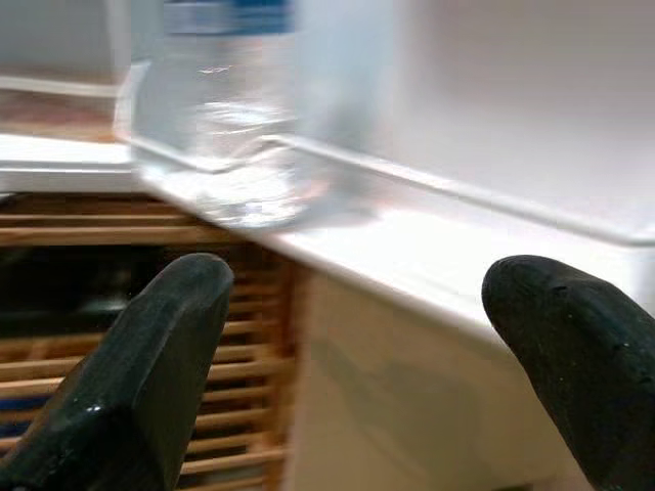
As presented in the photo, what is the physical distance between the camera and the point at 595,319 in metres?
0.066

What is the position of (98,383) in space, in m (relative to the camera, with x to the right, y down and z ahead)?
(-0.032, 0.020, 0.057)

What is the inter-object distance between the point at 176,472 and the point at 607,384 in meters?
0.074

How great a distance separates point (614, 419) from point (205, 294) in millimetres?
74

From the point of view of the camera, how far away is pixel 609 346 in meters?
0.063

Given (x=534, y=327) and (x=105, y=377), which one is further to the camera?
(x=534, y=327)

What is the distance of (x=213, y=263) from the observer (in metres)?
0.094

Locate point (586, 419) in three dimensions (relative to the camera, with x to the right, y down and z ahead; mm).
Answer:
(44, 30, 70)

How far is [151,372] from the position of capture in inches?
2.37

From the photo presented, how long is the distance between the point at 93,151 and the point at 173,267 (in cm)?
37.6

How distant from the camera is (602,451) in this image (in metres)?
0.067

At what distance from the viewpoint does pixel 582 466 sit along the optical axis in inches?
2.89

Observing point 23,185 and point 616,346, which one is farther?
point 23,185

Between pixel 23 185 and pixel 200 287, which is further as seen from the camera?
pixel 23 185

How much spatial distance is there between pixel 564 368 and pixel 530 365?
0.014m

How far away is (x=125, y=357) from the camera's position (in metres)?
0.060

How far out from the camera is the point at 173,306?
7.2 centimetres

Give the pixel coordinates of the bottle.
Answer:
(230, 114)
